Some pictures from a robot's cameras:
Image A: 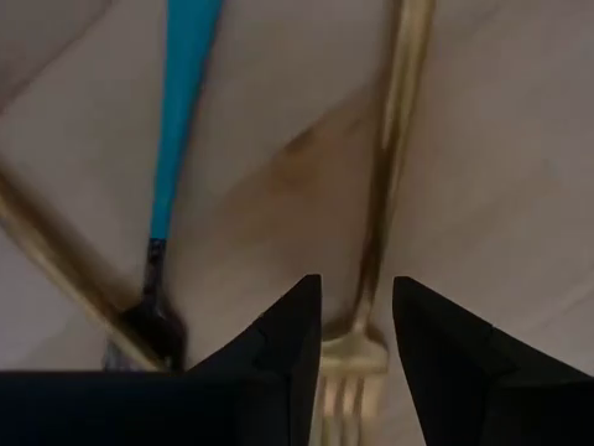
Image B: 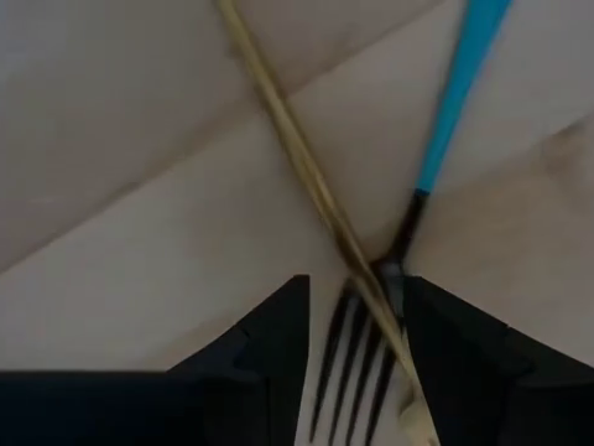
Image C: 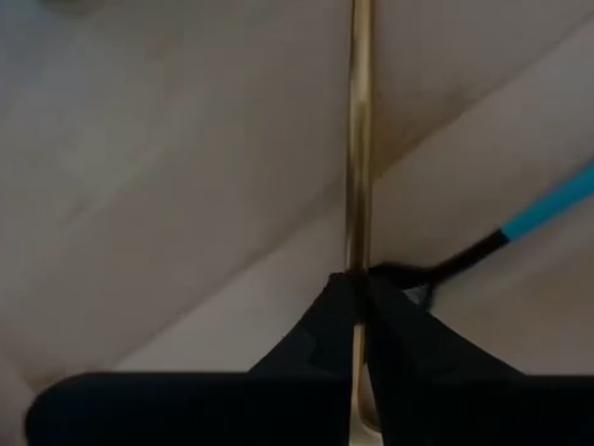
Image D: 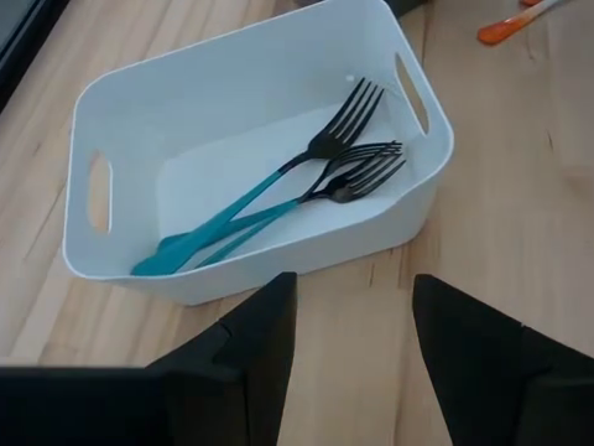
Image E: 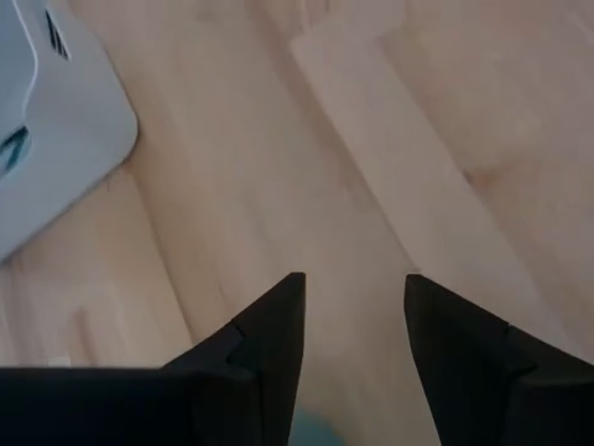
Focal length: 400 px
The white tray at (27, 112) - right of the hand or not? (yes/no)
no

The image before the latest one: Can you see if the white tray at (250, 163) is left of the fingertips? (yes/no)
yes

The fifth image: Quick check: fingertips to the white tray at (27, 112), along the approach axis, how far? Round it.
Only counting the approach direction, the white tray at (27, 112) is forward of the fingertip plane by 5 in.

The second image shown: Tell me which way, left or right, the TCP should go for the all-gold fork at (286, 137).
To bring the tool in line with the all-gold fork at (286, 137), nudge it left.

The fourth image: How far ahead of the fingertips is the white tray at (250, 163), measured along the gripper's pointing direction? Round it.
The approach depth from the fingertips to the white tray at (250, 163) is about 8 in.

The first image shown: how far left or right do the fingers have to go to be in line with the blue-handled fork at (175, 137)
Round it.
With respect to the gripper tips, the lateral displacement of the blue-handled fork at (175, 137) is 2 in left.

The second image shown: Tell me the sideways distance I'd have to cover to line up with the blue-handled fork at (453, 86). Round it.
Taken left-right from the claw, the blue-handled fork at (453, 86) is located 1 in right.

